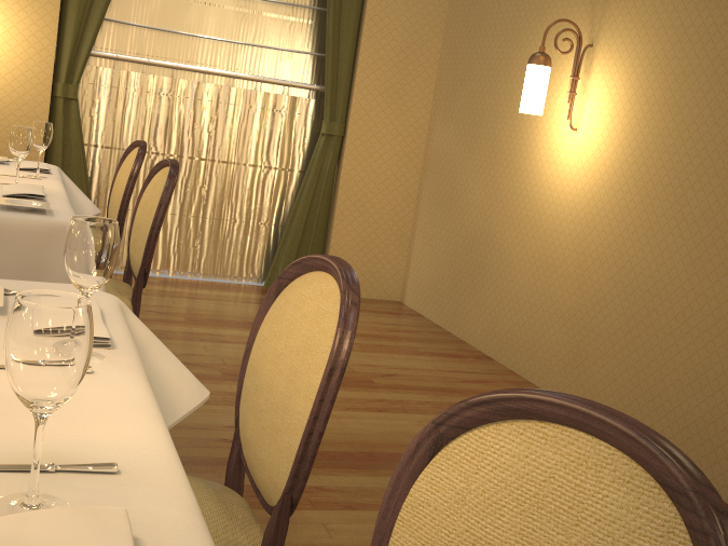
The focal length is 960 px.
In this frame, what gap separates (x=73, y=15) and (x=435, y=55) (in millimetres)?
2293

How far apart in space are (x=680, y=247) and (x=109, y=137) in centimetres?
346

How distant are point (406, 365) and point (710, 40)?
206cm

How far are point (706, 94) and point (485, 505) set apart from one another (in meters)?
3.26

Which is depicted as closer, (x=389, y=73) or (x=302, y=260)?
(x=302, y=260)

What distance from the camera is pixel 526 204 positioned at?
5100mm

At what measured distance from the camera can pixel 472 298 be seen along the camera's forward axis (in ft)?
18.3

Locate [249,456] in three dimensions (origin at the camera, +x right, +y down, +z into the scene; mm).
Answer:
(-212, 340, 1769)

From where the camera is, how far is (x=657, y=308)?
4073 millimetres

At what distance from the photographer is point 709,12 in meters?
3.92

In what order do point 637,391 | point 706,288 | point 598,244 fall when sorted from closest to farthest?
1. point 706,288
2. point 637,391
3. point 598,244

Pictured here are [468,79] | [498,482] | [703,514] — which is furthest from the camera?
[468,79]

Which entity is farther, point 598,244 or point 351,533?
point 598,244

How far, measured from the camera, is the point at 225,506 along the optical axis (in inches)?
67.4

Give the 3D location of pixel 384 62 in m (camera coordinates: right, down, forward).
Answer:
(0.13, -1.35, 6.13)

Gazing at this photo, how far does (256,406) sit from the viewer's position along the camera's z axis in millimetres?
1764

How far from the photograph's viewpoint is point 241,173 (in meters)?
6.14

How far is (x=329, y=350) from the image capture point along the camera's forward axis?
156 cm

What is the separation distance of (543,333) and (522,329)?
0.64ft

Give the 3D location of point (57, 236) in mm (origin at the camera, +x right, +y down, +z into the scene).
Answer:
(-951, -112, 2921)

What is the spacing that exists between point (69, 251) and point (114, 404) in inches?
10.9

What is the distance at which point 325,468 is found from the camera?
10.8 feet
